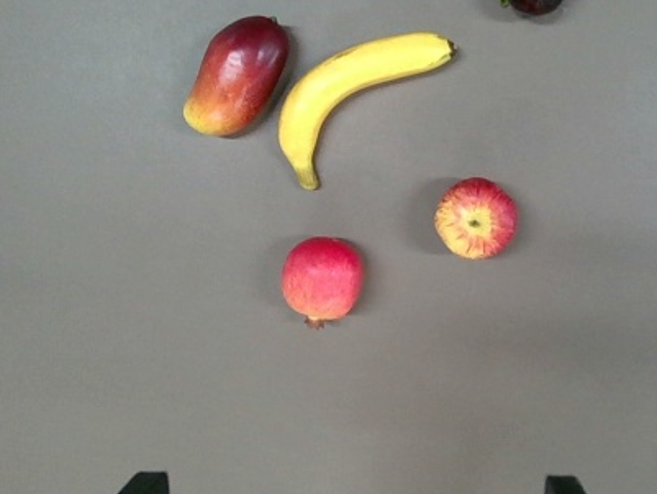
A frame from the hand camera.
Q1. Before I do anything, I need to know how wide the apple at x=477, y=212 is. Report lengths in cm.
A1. 7.2 centimeters

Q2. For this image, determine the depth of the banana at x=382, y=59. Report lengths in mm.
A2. 569 millimeters

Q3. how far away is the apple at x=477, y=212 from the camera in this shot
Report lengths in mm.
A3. 565 millimeters

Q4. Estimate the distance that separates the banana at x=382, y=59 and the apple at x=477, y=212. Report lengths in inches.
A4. 6.3 inches

